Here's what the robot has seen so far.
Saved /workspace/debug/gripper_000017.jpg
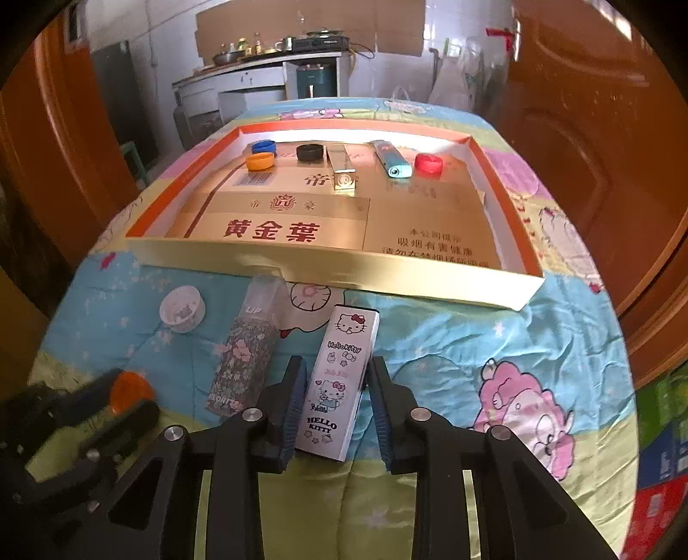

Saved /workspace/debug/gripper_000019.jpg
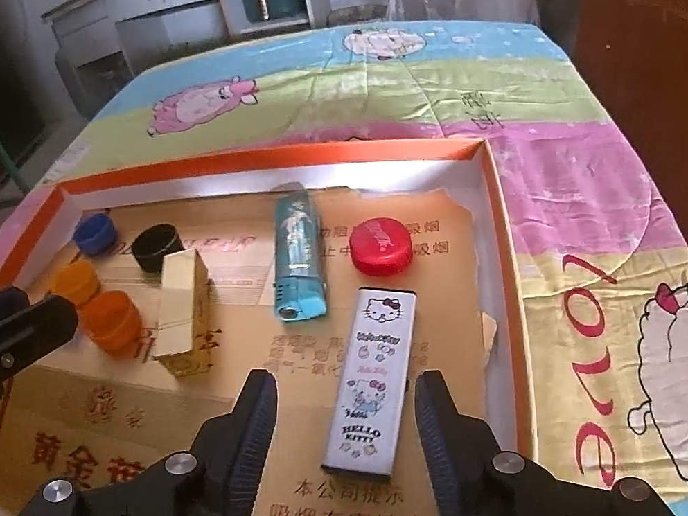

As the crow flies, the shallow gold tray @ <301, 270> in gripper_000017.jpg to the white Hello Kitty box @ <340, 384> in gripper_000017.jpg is 7 cm.
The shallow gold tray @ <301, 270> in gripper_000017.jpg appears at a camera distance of 15 cm.
